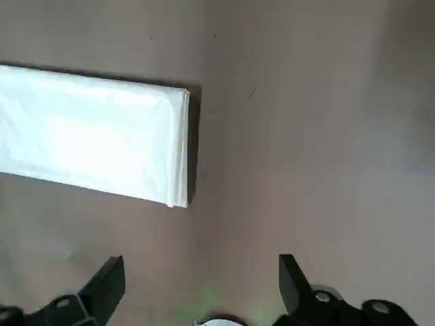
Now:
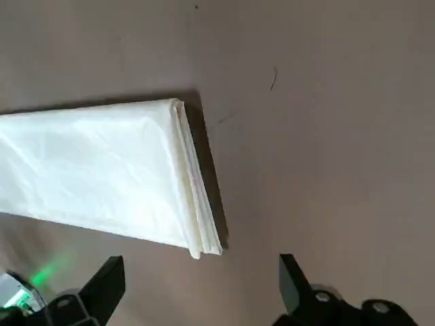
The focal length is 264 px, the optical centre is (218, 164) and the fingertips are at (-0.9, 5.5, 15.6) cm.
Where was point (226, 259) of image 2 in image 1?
[188, 211]
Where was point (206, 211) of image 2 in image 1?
[185, 174]
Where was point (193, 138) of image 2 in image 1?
[188, 119]
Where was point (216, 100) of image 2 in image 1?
[212, 96]
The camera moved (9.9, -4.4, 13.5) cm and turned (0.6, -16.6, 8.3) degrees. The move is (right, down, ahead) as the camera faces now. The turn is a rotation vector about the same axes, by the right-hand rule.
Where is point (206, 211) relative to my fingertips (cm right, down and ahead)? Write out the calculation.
Same point in image 1: (185, 174)
Lens distortion: small
With the camera's turn undone = (185, 174) rotated by (-0.6, 16.6, -8.3) degrees = (264, 176)
Shift in x = 264 - 206 = 58 px
Pixels from centre = 264 - 218 = 46 px
Depth = (focal length * move right - pixels from centre * move ahead) / shift = (264 * 9.9 - 46 * 13.5) / 58 = (2613.6 - 621) / 58 = 1992.6 / 58 = 34.4 cm
Right of the camera = (x - centre x) * depth / focal length = (206 - 218) * 34.4 / 264 = -1.6 cm
Down from the camera = (y - centre y) * depth / focal length = (211 - 164) * 34.4 / 264 = 6.1 cm
Offset = (right, down, depth) - fingertips = (-1.6, 6.1, 34.4) - (-0.9, 5.5, 15.6) = (-0.7, 0.6, 18.8) cm
Between the fingers? no
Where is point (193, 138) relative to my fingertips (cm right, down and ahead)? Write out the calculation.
Same point in image 1: (188, 119)
Lens distortion: small
With the camera's turn undone = (188, 119) rotated by (-0.6, 16.6, -8.3) degrees = (259, 121)
Shift in x = 259 - 193 = 66 px
Pixels from centre = 259 - 218 = 41 px
Depth = (focal length * move right - pixels from centre * move ahead) / shift = (264 * 9.9 - 41 * 13.5) / 66 = (2613.6 - 553.5) / 66 = 2060.1 / 66 = 31.2 cm
Right of the camera = (x - centre x) * depth / focal length = (193 - 218) * 31.2 / 264 = -3.0 cm
Down from the camera = (y - centre y) * depth / focal length = (138 - 164) * 31.2 / 264 = -3.1 cm
Offset = (right, down, depth) - fingertips = (-3.0, -3.1, 31.2) - (-0.9, 5.5, 15.6) = (-2.1, -8.6, 15.6) cm
Between the fingers? no
